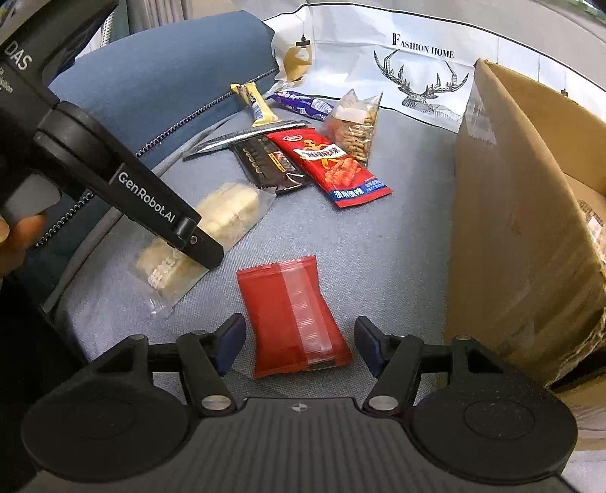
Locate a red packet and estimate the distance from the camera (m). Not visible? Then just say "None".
(294, 322), 0.144 meters
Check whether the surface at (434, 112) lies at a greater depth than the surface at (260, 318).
yes
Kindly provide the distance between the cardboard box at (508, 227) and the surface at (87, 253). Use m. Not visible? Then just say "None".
approximately 0.318 meters
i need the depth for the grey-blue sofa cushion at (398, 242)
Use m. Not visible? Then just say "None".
approximately 0.209 meters
